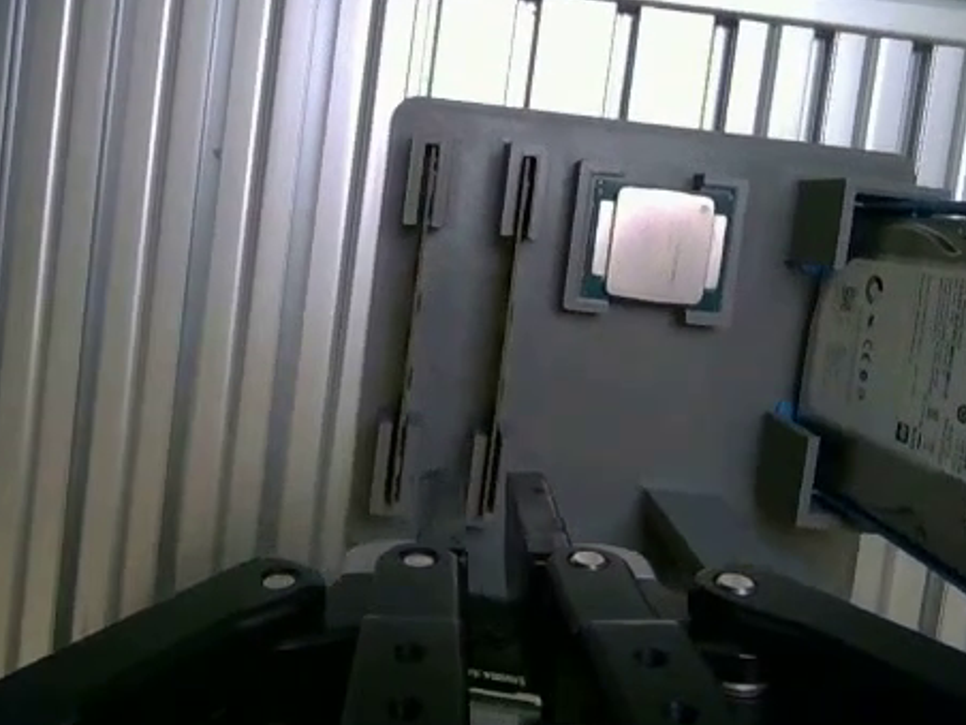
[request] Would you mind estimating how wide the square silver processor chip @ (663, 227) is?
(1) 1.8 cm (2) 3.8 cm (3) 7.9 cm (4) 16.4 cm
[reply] 2
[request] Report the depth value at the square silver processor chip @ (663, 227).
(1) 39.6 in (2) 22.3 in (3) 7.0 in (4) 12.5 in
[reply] 4
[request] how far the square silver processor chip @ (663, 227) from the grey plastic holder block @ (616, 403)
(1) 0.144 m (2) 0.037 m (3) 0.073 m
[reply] 3
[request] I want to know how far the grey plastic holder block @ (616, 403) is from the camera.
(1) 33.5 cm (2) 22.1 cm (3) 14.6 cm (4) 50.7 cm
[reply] 1
